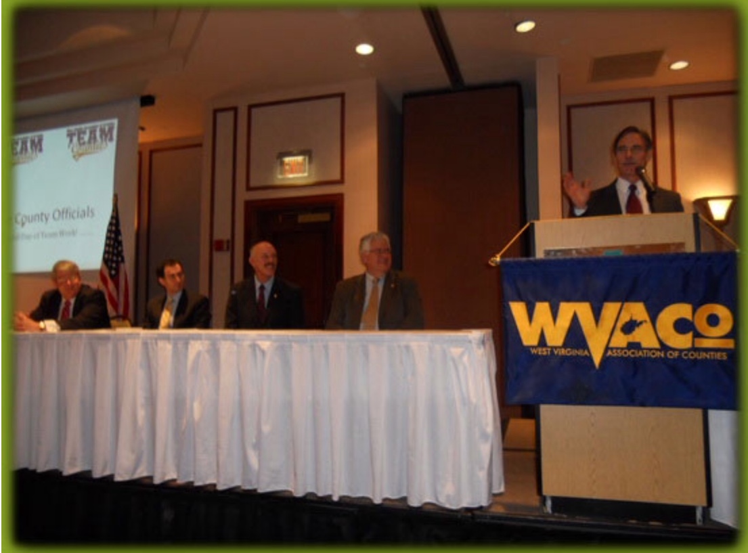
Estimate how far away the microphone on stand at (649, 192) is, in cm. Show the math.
Opposite edges: (638, 168), (653, 212)
Real size ~ 20.3 cm
Size in pixels = sqrt((653 - 638)**2 + (212 - 168)**2) = 46 px
Focal length ~ 490 px
Depth = focal length * real size / size in pixels = 490 * 20.3 / 46 = 216.2 cm
